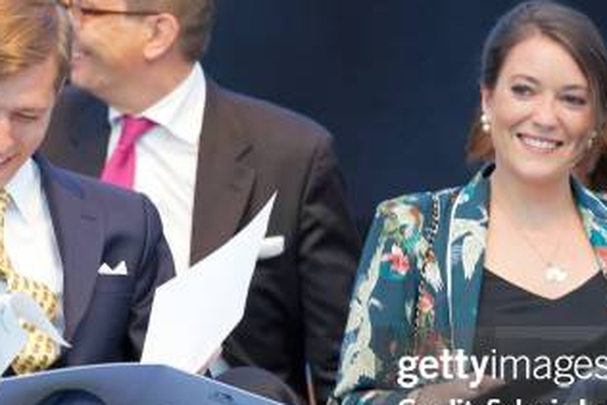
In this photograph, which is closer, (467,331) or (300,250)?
(467,331)

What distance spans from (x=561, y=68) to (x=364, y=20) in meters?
4.26

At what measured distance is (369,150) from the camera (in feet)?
42.8

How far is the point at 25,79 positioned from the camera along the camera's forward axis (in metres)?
8.43

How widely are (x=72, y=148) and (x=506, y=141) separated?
6.98ft

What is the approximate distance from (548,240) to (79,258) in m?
0.85

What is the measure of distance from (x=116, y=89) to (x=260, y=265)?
787 millimetres

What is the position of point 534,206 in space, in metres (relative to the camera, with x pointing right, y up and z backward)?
(0.41, -0.01, -8.81)

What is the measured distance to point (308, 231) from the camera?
10321 mm

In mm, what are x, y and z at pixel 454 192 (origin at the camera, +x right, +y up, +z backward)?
(271, 17, -8862)

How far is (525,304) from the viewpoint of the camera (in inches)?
335

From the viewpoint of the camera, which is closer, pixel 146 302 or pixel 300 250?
pixel 146 302

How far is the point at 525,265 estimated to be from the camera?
867 centimetres

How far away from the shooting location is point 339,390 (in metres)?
8.48

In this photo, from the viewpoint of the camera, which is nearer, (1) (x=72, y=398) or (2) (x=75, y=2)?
(1) (x=72, y=398)

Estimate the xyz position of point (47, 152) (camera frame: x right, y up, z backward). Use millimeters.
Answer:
(-551, 107, -10607)

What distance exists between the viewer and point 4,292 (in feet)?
27.8

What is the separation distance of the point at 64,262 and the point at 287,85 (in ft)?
14.9

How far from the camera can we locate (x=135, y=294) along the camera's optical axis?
8.65m

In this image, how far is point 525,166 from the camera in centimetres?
871

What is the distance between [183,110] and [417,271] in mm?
2273
